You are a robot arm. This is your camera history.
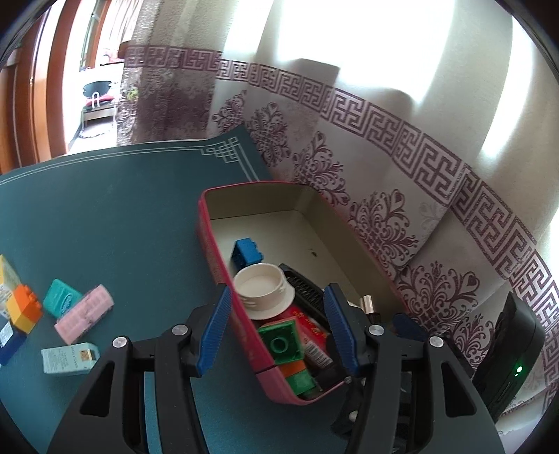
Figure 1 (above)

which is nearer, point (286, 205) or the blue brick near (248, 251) The blue brick near (248, 251)
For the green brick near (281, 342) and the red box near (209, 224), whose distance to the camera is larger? The red box
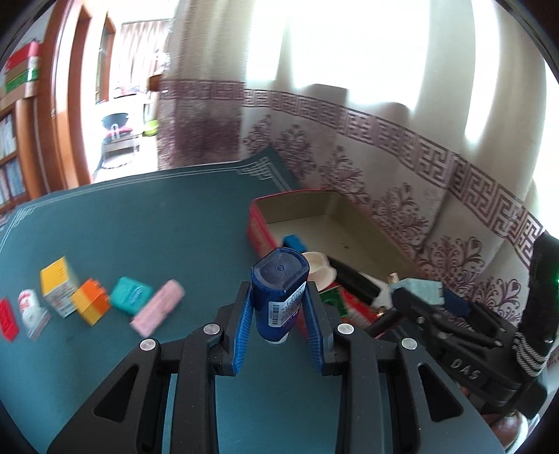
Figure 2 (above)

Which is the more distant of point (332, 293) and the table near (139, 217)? The table near (139, 217)
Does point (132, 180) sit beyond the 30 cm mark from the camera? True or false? True
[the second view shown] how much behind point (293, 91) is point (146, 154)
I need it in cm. 218.6 cm
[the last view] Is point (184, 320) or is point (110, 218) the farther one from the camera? Point (110, 218)
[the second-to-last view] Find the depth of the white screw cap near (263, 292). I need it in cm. 19.6 cm
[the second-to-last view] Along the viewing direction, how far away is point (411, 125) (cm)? 17.3 cm
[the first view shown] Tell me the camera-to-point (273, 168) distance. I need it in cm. 41.4 cm
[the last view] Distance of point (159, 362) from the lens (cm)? 5.9 cm
